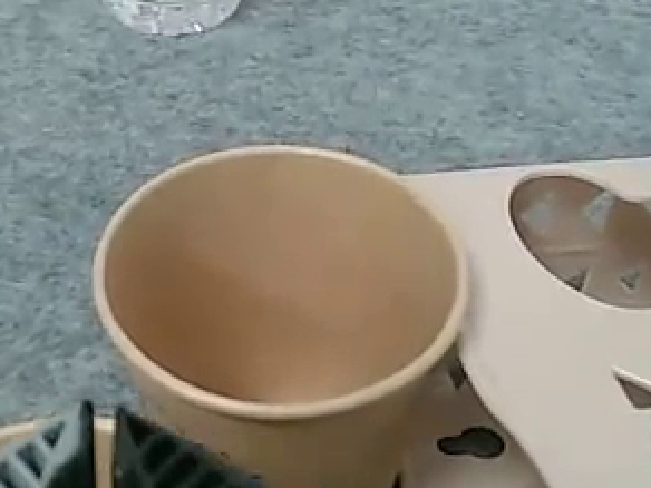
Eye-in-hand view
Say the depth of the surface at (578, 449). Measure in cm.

That's 17.0cm.

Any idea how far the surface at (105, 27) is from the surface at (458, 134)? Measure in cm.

About 13.7cm, straight-line.

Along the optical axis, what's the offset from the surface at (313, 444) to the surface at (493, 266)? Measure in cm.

Roughly 3.5cm farther from the camera.

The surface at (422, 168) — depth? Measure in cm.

Close to 33.1cm.

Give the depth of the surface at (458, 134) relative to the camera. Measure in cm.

34.6cm from the camera.

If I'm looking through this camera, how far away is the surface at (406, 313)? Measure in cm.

That's 20.9cm.

